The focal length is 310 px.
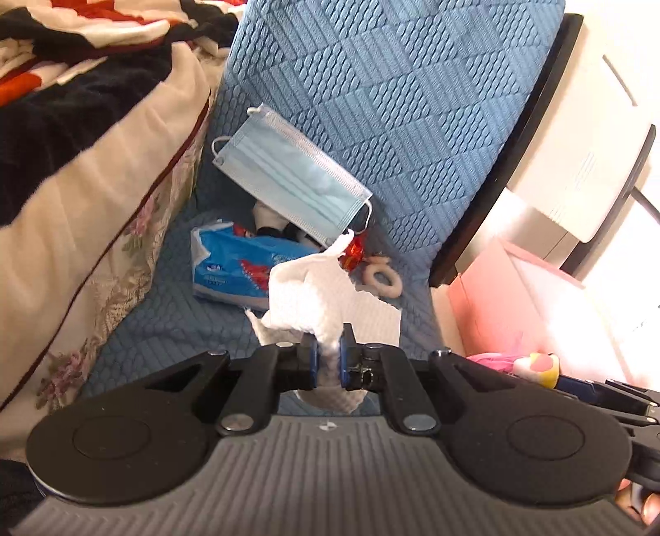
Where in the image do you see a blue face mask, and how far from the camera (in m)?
(288, 173), 0.366 m

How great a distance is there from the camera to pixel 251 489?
4.1cm

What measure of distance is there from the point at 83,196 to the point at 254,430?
187 mm

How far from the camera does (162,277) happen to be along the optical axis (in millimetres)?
289

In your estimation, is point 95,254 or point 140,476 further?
point 95,254

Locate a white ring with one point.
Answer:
(381,280)

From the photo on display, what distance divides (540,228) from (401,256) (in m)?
0.59

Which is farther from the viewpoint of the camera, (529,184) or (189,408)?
(529,184)

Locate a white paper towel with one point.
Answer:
(317, 297)

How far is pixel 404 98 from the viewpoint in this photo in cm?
32.3

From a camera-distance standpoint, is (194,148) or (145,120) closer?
(145,120)

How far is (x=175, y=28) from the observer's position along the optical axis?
278 millimetres

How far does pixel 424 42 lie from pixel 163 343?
0.41m

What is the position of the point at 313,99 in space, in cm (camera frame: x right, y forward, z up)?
(-1.8, 32.3, 18.5)

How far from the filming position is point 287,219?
364 millimetres

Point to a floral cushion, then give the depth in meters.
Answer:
(141,230), 0.255 meters

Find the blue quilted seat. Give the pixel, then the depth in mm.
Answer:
(371,103), 326 mm

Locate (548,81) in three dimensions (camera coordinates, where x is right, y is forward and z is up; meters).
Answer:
(0.293, 0.284, 0.240)

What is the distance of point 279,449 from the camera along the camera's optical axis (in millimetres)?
52

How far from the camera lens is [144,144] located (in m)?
0.21

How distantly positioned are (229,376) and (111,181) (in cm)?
18.0

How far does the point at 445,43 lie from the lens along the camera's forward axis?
0.28 metres

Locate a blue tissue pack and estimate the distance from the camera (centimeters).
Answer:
(234, 268), 28.5 centimeters
